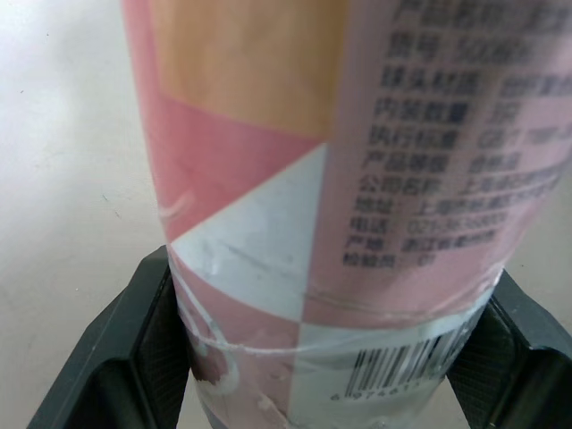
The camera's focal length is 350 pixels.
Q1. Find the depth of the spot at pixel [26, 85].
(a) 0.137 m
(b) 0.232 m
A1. (a)

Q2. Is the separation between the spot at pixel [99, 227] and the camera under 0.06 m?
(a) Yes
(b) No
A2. (b)

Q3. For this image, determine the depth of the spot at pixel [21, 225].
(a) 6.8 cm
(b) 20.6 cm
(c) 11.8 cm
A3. (c)

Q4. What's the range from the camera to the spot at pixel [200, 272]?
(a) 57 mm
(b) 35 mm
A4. (a)

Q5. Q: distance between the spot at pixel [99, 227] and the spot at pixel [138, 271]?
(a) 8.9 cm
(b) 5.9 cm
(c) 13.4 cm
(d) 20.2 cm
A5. (b)

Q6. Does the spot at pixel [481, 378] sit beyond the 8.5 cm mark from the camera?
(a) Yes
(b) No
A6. (b)

